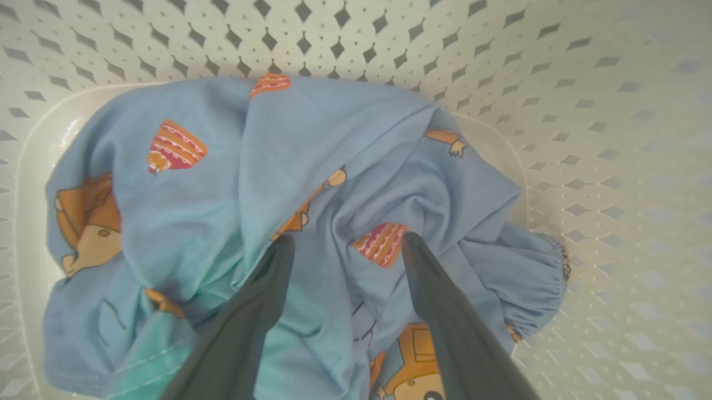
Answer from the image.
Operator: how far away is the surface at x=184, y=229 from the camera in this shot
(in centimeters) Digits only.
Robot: 10.4
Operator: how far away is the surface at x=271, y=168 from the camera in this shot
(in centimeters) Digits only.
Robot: 10.5
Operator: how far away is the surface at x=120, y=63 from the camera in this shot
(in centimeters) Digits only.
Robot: 12.0
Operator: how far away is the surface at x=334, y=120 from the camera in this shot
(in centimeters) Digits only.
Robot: 11.4
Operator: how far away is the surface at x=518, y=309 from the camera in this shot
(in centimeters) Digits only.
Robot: 14.4
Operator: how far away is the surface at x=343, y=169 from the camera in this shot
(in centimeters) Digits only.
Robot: 11.4
